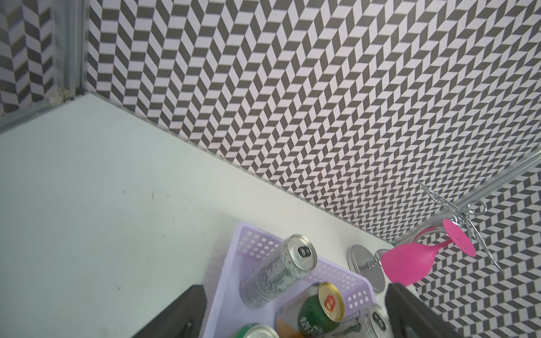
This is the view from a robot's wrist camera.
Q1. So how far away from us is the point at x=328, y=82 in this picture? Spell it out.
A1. Forty-six centimetres.

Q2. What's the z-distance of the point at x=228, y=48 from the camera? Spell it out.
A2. Forty centimetres.

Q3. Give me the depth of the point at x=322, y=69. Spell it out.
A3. Forty-four centimetres.

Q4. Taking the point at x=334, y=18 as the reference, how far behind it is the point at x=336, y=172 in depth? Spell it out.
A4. Twenty-four centimetres.

